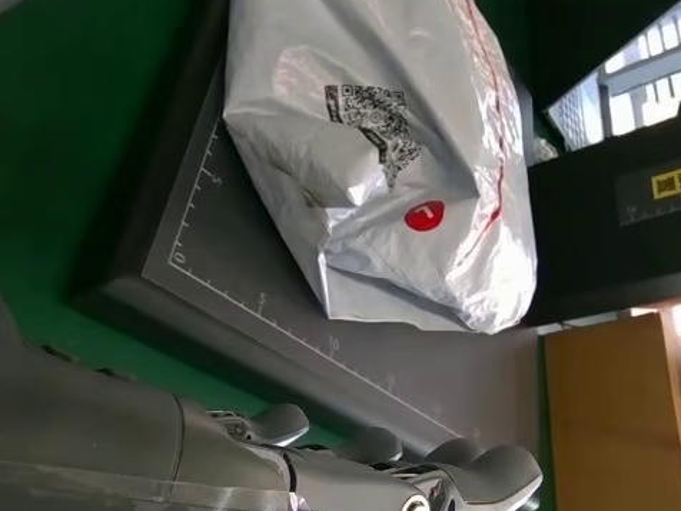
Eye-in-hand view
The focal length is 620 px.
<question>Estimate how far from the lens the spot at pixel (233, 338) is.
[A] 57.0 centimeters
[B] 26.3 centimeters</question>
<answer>B</answer>
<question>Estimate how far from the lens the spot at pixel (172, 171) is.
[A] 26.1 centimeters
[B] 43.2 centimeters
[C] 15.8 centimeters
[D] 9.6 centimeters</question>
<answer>A</answer>
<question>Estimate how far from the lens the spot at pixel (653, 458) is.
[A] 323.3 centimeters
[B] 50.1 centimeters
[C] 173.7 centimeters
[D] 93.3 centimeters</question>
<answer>B</answer>
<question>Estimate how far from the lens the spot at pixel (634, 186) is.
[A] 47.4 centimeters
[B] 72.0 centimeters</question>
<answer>A</answer>
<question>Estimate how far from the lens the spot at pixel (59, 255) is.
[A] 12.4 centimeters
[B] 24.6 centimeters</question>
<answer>B</answer>
